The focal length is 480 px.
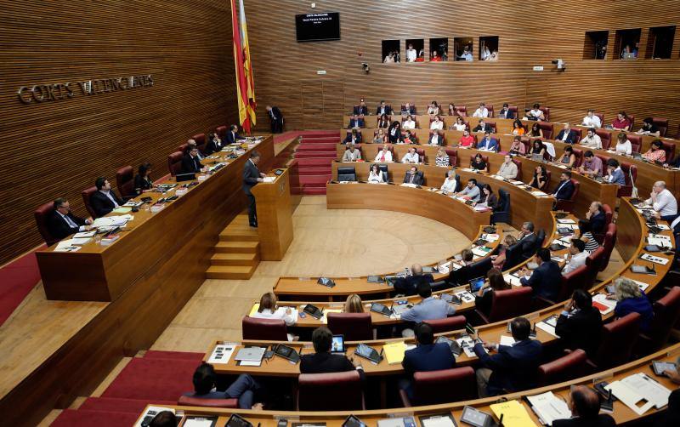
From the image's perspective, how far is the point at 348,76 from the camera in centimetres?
1483

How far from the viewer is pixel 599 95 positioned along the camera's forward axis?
12070mm

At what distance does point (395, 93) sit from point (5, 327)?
39.8 ft

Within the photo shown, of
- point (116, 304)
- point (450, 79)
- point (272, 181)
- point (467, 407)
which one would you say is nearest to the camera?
point (467, 407)

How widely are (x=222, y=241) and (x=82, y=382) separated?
12.1 ft

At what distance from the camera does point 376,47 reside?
1439cm

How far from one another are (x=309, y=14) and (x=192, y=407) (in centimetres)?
1343

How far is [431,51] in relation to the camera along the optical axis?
565 inches

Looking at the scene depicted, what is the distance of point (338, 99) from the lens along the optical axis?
15031 mm

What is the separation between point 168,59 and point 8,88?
4.55 meters

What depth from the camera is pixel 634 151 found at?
29.9 ft

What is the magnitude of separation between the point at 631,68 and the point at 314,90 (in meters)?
8.57

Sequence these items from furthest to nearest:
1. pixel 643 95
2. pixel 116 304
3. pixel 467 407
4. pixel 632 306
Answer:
pixel 643 95 > pixel 116 304 > pixel 632 306 > pixel 467 407

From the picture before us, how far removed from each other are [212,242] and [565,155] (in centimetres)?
654

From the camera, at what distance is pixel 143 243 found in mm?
5609

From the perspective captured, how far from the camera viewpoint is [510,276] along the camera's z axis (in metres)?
5.30

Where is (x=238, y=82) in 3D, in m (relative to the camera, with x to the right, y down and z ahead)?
(-2.02, -2.59, 9.53)

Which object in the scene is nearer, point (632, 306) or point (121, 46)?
point (632, 306)

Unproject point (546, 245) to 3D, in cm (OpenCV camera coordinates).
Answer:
(267, 41, 618)

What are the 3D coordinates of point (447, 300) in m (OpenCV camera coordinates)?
(1.11, 0.90, 4.94)

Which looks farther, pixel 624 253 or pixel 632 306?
pixel 624 253

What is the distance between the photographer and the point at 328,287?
5520 mm

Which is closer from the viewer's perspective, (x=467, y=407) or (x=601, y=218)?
(x=467, y=407)
